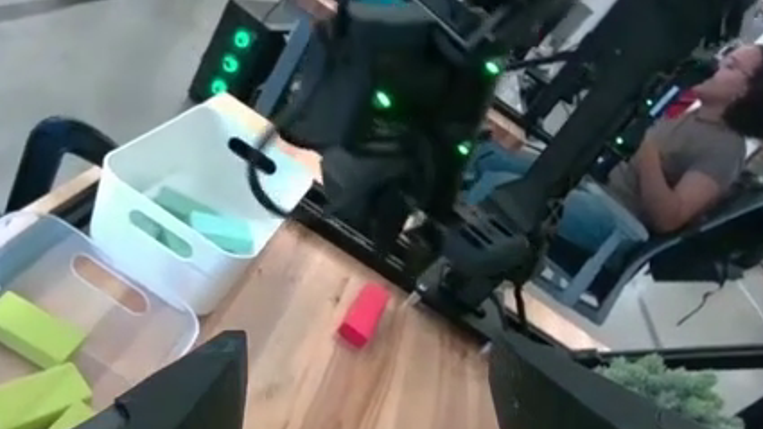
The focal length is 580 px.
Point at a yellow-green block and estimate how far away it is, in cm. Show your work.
Position in the image: (45, 338)
Opposite edges: (18, 353), (41, 308)
Span in the image = √((41 - 18)² + (353 - 308)²) = 51 px
True span ≈ 3.2 cm
Depth = focal length · true span / span in the image = 580 · 3.2 / 51 = 36.4 cm
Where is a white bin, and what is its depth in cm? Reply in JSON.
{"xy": [182, 158], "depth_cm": 57.4}
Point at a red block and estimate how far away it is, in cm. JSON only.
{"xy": [365, 311], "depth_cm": 59.0}
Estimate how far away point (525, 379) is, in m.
0.09
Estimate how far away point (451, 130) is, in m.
0.37
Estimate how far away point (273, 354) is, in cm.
49.7
